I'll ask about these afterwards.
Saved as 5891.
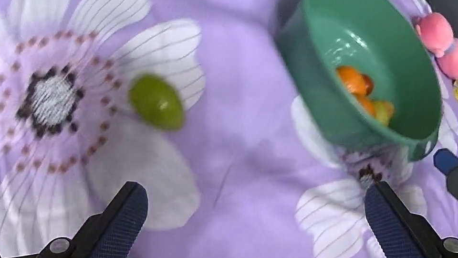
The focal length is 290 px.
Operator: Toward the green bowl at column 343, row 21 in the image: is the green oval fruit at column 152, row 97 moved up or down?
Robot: Up.
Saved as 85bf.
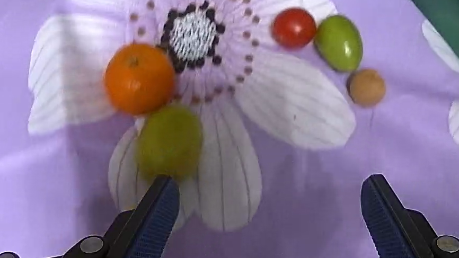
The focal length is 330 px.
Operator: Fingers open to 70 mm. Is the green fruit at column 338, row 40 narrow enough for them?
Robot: Yes.
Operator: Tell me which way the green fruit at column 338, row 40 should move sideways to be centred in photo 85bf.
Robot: Left.
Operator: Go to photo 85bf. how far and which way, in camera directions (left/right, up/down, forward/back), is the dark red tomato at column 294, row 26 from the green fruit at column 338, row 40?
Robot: Left: 31 mm, up: 10 mm, forward: 3 mm.
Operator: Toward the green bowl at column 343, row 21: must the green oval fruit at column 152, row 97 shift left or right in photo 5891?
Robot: Right.
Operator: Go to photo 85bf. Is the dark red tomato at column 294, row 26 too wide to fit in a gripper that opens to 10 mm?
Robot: Yes.
